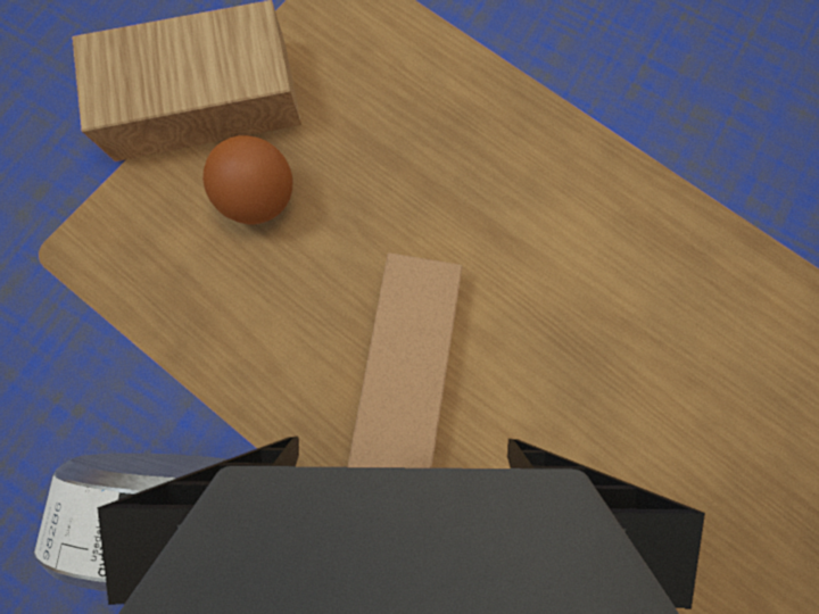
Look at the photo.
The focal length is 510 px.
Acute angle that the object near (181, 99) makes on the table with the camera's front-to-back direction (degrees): 74°
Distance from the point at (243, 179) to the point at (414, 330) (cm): 11 cm
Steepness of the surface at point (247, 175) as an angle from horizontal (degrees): 25°
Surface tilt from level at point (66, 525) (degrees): 26°
